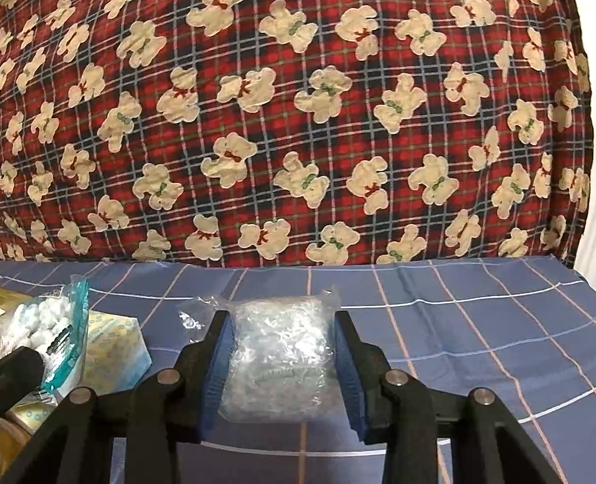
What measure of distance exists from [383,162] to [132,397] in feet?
1.273

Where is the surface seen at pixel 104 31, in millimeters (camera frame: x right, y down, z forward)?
(-271, -303, 287)

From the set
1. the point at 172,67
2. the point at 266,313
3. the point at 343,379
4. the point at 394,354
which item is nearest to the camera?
the point at 343,379

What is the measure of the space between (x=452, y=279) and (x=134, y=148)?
0.468m

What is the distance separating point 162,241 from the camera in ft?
1.387

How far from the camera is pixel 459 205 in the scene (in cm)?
39.6

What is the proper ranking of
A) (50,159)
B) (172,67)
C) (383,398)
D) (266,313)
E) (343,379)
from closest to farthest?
(383,398) < (343,379) < (266,313) < (172,67) < (50,159)

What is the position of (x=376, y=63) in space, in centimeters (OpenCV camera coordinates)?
(10.5, -23.1, 33.6)

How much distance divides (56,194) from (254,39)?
1.285 feet

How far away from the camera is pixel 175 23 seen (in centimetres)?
29.3

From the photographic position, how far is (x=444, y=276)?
0.378 meters

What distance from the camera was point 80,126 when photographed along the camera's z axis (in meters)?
0.337

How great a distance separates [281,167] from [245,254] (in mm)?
138

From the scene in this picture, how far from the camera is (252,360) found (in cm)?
10.7

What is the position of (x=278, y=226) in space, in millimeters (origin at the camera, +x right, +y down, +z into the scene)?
(-27, -21, 420)

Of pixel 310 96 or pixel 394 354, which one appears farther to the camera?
pixel 310 96

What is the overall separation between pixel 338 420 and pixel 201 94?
0.379m

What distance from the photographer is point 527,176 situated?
14.67 inches

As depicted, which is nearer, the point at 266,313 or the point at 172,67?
the point at 266,313

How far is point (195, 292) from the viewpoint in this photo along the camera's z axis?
35.8 centimetres

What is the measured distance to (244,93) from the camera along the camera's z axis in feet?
1.122

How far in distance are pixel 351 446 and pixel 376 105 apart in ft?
1.223

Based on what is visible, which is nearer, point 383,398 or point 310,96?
point 383,398
